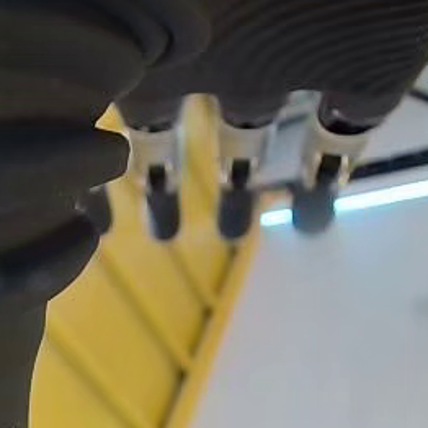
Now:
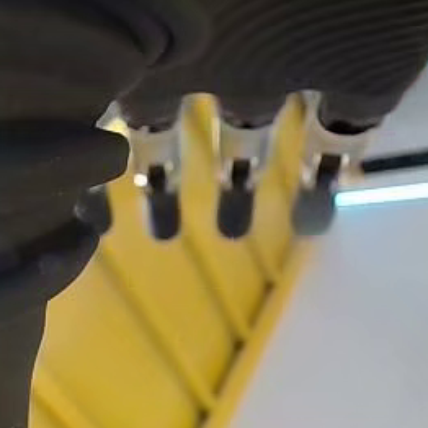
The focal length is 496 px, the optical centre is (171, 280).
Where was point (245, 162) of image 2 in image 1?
on the gripper
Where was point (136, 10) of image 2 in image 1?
on the gripper
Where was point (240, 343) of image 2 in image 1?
[183, 374]
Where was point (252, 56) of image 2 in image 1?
on the gripper
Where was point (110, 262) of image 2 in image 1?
hidden
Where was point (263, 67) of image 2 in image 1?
on the gripper
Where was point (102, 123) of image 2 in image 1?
on the gripper
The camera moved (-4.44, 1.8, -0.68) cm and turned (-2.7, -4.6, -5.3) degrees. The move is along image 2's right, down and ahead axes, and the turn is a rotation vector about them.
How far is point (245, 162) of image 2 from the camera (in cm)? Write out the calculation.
Match in image 1: it moves with the camera, so can't triangulate
Depth by eye ~ 15.6 cm
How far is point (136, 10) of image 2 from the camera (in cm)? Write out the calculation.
Match in image 1: it moves with the camera, so can't triangulate
Depth by eye ~ 5.4 cm
